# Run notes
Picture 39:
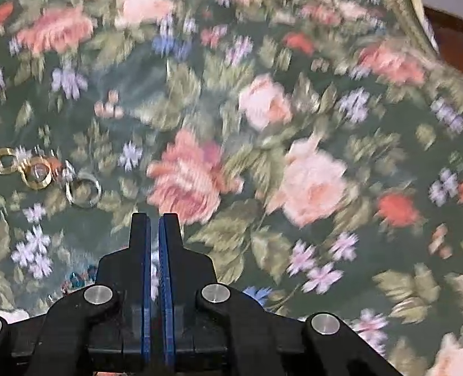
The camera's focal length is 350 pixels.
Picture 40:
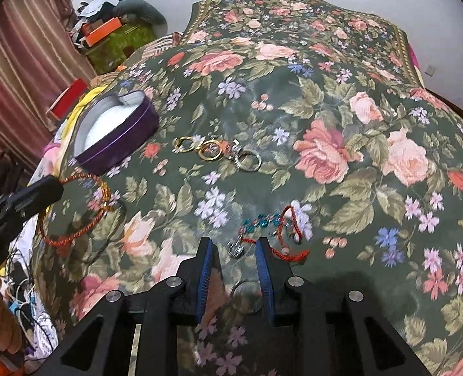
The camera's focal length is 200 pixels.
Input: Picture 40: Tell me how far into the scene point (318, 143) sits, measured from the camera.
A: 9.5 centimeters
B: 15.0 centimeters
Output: B
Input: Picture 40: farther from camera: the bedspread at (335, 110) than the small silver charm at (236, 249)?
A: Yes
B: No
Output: A
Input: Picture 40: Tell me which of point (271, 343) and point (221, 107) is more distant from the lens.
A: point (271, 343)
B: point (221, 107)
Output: B
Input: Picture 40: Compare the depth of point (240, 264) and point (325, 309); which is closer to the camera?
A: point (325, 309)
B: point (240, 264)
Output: A
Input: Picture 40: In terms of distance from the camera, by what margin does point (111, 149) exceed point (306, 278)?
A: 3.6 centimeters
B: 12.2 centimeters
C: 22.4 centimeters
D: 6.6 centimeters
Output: D
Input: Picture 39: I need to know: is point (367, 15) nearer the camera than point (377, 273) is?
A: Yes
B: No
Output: B
